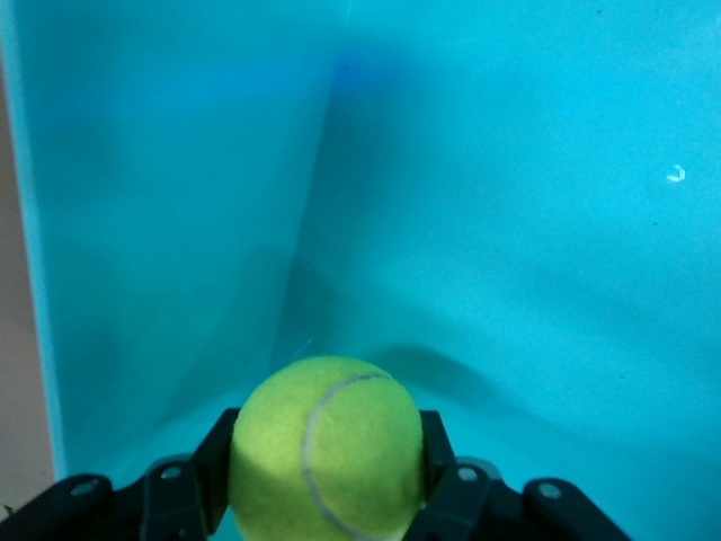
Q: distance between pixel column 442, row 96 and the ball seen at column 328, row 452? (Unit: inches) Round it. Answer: about 5 inches
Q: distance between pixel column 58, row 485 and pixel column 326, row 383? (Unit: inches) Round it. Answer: about 3 inches
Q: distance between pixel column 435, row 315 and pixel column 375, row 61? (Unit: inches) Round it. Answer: about 4 inches
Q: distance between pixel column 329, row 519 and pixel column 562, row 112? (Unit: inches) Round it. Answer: about 5 inches
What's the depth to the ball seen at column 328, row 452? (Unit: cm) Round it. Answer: about 12 centimetres
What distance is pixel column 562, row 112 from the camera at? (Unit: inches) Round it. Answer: about 5 inches
